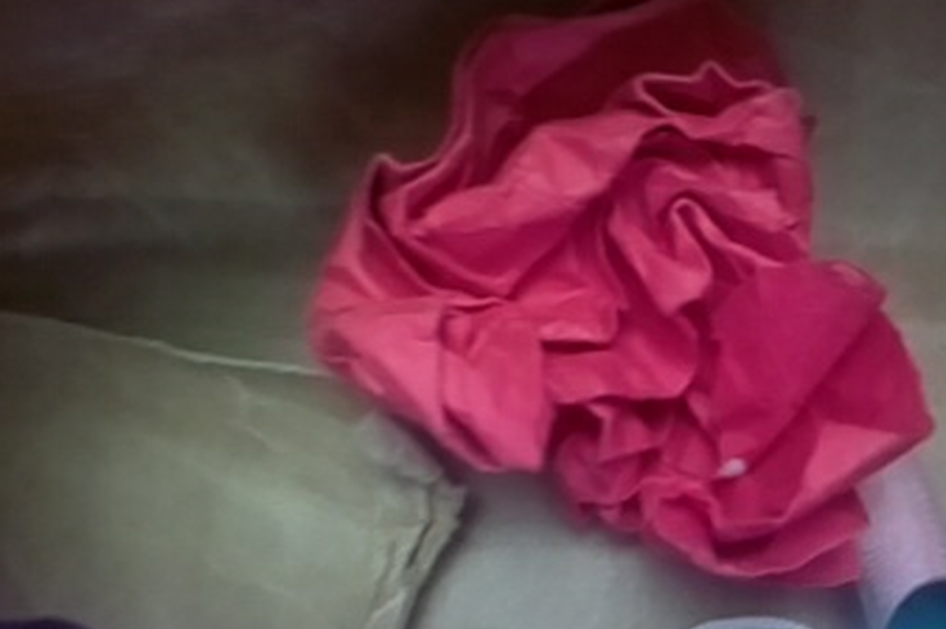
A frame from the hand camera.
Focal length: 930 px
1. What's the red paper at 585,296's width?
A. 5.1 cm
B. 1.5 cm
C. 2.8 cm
A. 5.1 cm
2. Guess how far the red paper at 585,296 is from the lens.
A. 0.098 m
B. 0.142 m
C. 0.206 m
A. 0.098 m
